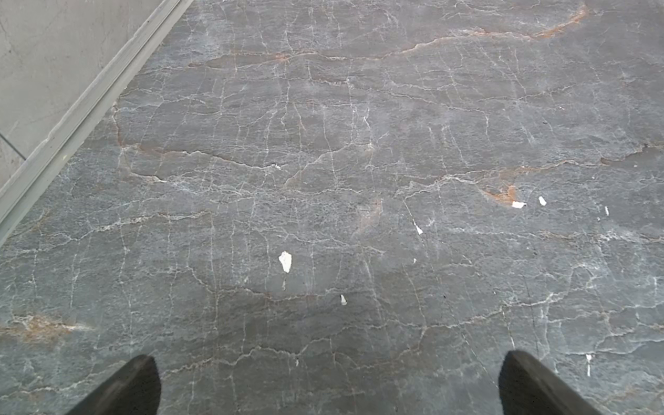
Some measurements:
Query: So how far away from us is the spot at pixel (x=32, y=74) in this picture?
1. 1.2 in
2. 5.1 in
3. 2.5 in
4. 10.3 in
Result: 4
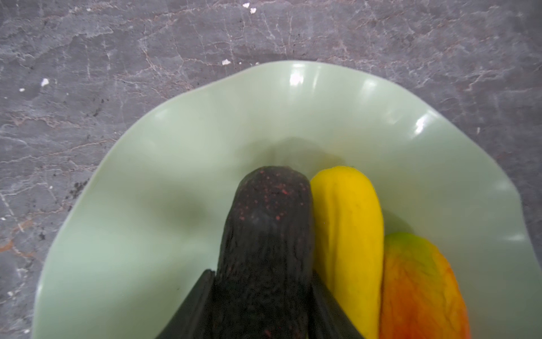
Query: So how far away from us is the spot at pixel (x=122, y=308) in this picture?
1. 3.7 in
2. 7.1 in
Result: 1
